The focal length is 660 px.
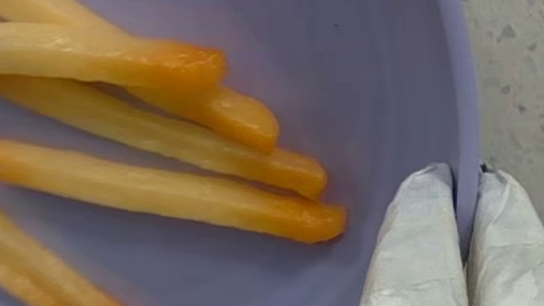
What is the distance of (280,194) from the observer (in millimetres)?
177

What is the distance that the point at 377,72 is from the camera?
0.152 metres

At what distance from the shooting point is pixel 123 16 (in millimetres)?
176

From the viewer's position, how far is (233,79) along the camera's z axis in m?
0.173

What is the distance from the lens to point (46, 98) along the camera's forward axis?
0.609ft

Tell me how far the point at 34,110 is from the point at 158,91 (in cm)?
4.1

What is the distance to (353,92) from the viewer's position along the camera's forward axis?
0.159 m

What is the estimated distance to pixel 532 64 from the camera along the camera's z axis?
0.490 ft

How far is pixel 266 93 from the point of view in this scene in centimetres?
17.2

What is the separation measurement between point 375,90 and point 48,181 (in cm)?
9.3

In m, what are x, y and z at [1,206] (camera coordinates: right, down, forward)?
(-0.078, 0.017, 0.212)

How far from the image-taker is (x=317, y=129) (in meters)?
0.169

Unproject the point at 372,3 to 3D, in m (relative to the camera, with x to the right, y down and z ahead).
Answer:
(0.022, -0.032, 0.147)

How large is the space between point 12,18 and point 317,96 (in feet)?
0.245

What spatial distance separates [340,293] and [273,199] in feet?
0.105

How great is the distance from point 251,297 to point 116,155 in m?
0.055

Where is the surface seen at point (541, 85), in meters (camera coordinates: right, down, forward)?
(0.064, -0.016, 0.151)
